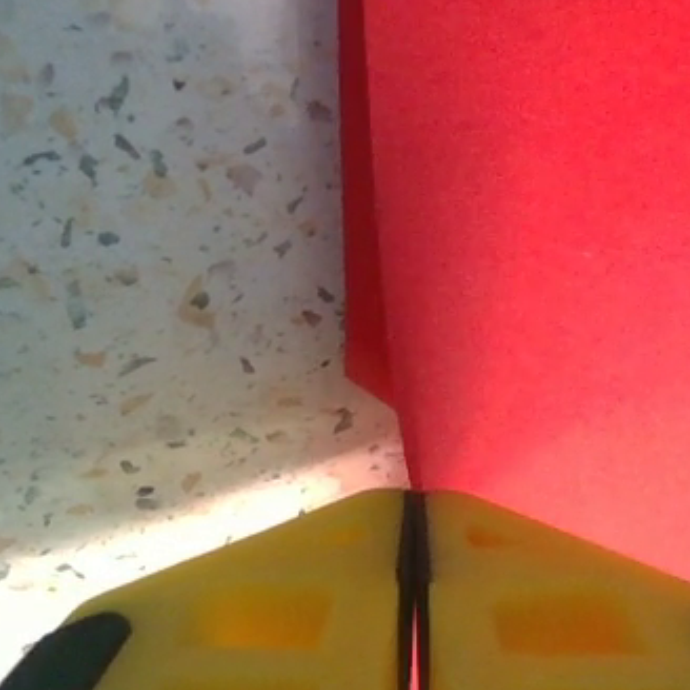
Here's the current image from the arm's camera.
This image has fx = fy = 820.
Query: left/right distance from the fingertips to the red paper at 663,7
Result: Close to 27 mm right.
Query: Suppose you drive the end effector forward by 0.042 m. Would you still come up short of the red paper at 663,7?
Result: No
